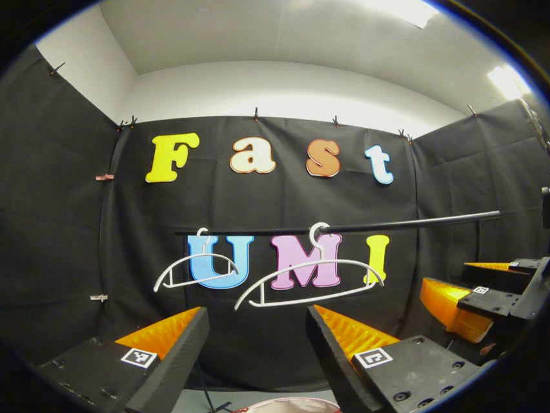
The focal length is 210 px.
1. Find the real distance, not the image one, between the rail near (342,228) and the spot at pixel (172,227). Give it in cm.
about 83.8 centimeters
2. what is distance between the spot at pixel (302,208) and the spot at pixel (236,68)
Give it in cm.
about 147.5 centimeters
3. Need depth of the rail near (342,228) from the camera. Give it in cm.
about 43.9 centimeters
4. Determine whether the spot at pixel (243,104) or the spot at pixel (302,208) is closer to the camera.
the spot at pixel (302,208)
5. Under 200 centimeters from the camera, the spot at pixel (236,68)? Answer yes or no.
yes
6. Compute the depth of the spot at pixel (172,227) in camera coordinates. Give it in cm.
about 94.2 centimeters
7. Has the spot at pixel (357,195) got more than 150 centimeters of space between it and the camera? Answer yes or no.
no
